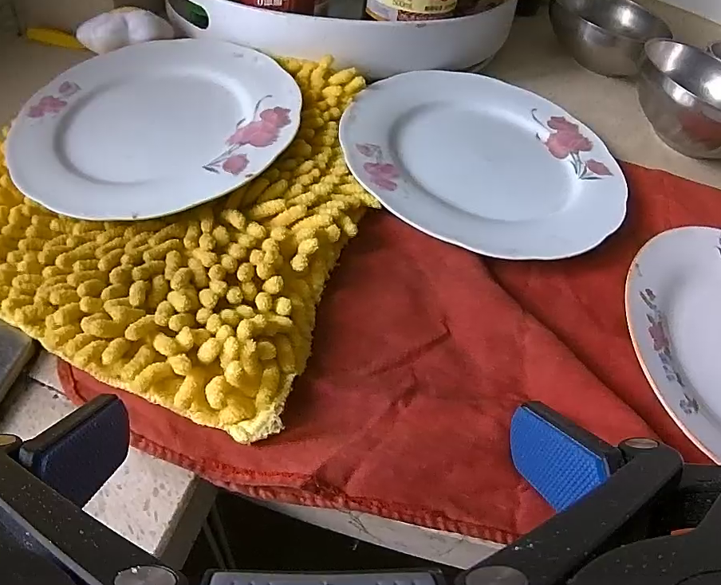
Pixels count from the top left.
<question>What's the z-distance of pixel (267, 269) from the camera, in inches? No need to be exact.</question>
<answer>10 in</answer>
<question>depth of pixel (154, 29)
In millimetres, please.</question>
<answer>361 mm</answer>
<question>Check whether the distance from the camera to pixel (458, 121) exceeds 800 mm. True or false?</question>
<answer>false</answer>
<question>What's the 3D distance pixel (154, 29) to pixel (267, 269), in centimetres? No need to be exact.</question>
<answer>23 cm</answer>
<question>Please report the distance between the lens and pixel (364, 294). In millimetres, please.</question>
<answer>271 mm</answer>
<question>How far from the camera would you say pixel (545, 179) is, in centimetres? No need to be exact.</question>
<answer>33 cm</answer>
